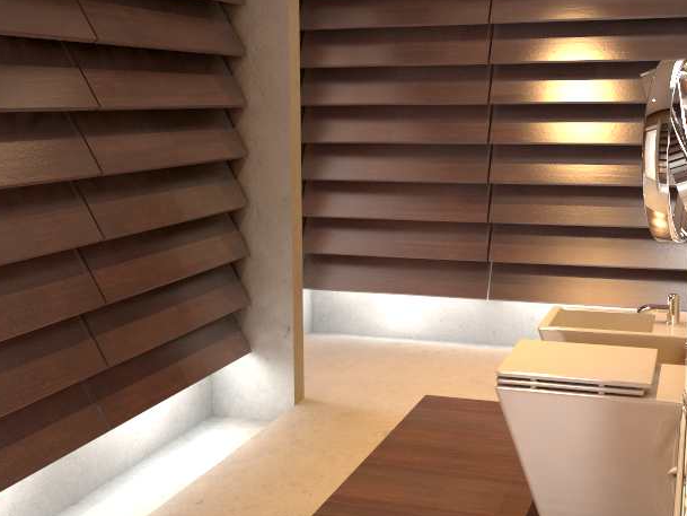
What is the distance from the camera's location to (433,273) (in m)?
5.00

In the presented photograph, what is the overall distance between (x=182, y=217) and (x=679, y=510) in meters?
2.63

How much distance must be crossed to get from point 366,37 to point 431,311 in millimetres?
1428

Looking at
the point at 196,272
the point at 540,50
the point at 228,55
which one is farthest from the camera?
the point at 540,50

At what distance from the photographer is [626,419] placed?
2.47 meters

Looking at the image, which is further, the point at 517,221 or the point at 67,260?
the point at 517,221

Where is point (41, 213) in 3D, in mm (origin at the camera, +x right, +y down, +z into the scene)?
(-814, -119, 2697)

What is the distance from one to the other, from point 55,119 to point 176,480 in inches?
49.6

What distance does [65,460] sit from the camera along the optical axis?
121 inches

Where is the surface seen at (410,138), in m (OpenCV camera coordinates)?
(0.33, -0.59, 4.88)

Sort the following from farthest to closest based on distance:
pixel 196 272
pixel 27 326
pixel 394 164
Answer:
pixel 394 164, pixel 196 272, pixel 27 326

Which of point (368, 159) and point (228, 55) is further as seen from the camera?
point (368, 159)

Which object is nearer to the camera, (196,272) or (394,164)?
(196,272)

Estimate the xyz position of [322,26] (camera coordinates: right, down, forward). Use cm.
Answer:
(-11, -116, 494)

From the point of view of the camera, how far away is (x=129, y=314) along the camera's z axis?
3156 millimetres

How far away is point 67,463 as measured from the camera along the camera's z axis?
309 cm

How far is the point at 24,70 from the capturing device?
260 cm

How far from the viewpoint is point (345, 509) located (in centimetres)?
289

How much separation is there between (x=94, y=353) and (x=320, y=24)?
2.57 meters

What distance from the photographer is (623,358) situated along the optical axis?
2.66m

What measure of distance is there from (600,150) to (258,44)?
1822 mm

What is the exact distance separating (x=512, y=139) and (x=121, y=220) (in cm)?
229

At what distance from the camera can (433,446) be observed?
3396mm
